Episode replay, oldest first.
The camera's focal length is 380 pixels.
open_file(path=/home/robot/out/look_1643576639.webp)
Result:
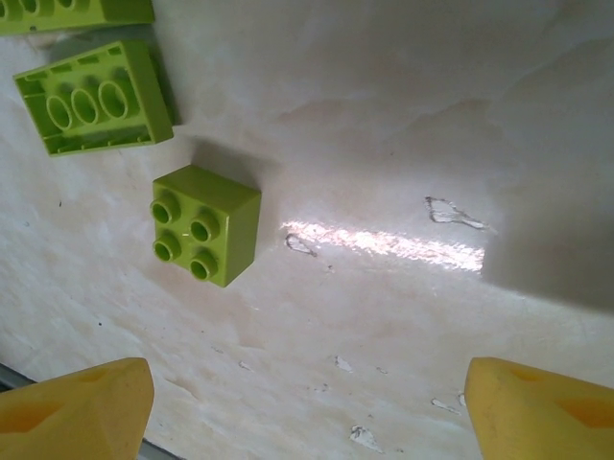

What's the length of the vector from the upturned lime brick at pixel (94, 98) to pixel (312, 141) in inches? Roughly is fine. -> 3 in
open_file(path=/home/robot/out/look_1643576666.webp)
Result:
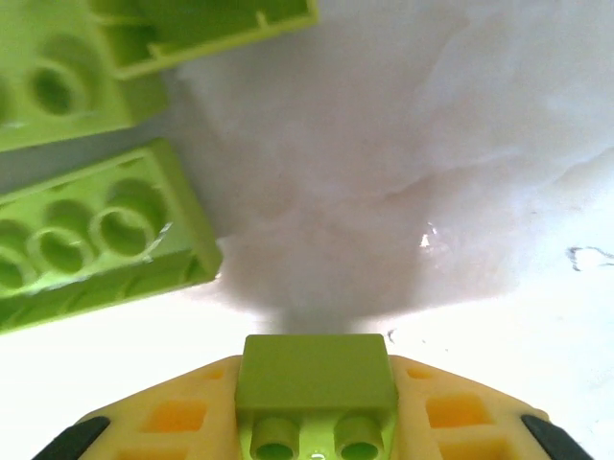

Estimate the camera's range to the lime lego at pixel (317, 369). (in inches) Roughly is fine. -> 3 in
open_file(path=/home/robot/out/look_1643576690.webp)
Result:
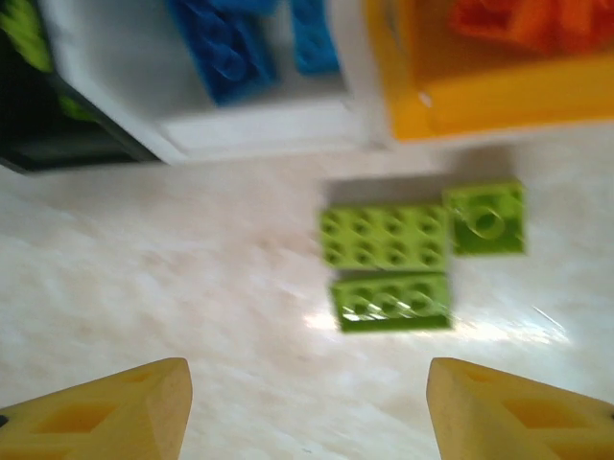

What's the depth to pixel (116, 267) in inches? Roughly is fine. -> 11 in
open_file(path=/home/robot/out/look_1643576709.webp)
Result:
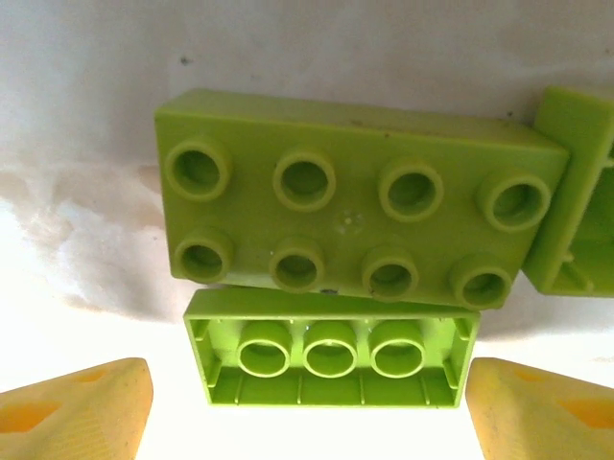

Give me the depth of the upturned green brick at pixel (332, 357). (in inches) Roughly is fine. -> 4 in
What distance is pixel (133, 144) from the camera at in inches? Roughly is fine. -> 3 in
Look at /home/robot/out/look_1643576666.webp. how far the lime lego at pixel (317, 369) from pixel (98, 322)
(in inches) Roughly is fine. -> 3 in
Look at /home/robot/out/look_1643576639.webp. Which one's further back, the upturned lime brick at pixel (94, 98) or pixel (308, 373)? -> pixel (308, 373)
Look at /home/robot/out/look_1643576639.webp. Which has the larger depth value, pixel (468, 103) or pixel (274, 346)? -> pixel (274, 346)
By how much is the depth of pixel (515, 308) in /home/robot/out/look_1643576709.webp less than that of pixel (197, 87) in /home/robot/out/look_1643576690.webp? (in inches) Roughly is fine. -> 4 in
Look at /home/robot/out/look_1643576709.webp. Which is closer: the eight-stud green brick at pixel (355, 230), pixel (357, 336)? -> the eight-stud green brick at pixel (355, 230)
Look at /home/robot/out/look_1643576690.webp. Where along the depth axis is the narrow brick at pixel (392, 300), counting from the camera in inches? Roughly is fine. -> 8 in
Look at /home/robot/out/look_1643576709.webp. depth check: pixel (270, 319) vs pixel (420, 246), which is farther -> pixel (270, 319)
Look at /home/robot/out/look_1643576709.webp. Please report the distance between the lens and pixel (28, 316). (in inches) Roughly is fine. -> 4 in
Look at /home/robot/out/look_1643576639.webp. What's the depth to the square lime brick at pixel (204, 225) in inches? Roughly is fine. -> 5 in
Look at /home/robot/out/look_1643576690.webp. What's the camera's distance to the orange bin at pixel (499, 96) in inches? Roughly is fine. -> 5 in
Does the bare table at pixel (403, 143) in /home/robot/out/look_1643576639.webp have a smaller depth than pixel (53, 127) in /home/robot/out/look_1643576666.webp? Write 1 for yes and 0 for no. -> 0
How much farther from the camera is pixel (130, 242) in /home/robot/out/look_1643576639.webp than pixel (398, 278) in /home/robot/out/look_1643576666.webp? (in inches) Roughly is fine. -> 3 in
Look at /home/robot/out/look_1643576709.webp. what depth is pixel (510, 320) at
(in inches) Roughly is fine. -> 4 in
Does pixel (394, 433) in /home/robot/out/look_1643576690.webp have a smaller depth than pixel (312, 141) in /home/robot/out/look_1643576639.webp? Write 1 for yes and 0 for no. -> 0
